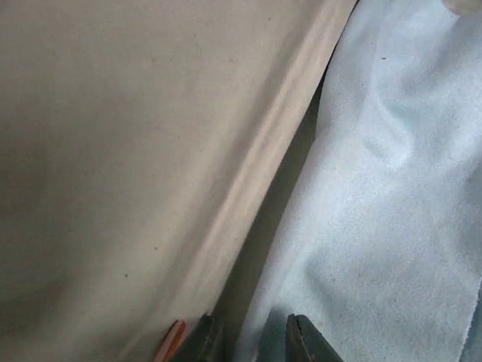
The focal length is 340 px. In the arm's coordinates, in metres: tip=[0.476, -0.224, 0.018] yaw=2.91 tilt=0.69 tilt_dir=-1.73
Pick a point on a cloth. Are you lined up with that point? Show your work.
Cloth: pixel (395, 250)
Spot straight below the gripper: (253, 337)
Gap right in the image: about 0.041 m
Gap up in the image: about 0.024 m
Image right, in the arm's axes = (cos(yaw), sin(yaw)) = (cos(2.91), sin(2.91)) = (-0.973, 0.230)
Image up, in the arm's axes = (-sin(yaw), cos(yaw)) = (-0.230, -0.973)
Move = gap right * image right + gap up * image up = 0.041 * (-0.973, 0.230) + 0.024 * (-0.230, -0.973) = (-0.045, -0.014) m
Goal = tip + move = (0.476, -0.224) + (-0.045, -0.014) = (0.431, -0.238) m
Length of the move = sqrt((-0.045)^2 + (-0.014)^2) = 0.047 m
Lined up (within 0.02 m)? 0.047 >= 0.02, so no
